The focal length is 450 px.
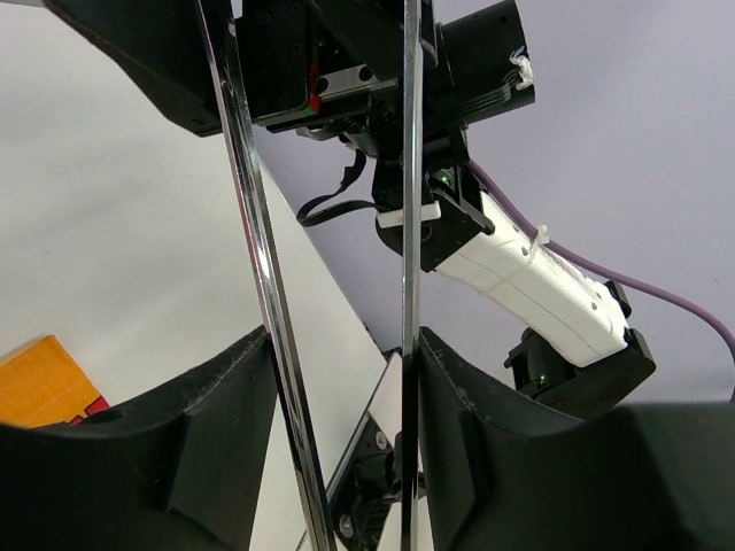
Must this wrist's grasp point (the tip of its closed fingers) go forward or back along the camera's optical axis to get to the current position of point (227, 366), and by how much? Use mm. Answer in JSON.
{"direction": "back", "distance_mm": 46}

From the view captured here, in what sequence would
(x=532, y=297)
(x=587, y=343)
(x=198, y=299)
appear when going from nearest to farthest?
(x=532, y=297) → (x=587, y=343) → (x=198, y=299)

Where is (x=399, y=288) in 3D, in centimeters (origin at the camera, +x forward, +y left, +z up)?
(86.1, -6.9, -1.1)

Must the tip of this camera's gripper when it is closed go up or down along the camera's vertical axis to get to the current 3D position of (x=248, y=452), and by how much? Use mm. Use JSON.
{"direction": "down", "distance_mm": 25}

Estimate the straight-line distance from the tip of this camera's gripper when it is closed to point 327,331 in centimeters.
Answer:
60.9

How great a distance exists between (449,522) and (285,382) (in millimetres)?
60

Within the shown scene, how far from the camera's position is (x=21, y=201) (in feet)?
1.387

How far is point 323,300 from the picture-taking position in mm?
774

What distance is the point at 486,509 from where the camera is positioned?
0.064 metres

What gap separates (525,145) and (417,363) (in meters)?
0.637

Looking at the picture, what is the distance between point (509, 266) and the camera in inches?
12.60

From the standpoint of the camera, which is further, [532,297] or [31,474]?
[532,297]

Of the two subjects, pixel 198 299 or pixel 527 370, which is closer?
pixel 527 370

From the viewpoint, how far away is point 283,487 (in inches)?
21.78

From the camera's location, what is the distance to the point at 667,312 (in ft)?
2.350

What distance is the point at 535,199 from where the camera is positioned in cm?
70.3

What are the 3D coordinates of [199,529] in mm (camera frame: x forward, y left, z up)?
(79, 29, -44)

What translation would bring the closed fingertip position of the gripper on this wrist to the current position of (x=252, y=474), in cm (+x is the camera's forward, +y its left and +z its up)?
(-3.6, 2.3, -3.2)

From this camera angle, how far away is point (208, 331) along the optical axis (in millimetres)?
548

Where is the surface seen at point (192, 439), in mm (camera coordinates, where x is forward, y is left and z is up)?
(74, 28, -26)

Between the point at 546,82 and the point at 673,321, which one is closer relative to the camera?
the point at 546,82

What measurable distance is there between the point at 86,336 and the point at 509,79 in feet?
1.387

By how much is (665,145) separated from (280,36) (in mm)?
642

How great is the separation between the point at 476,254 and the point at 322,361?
0.448 meters

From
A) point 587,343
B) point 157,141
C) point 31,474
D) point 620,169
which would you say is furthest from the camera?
point 620,169

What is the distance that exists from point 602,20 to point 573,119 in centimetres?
12.6

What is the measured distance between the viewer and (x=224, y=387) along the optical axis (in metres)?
0.092
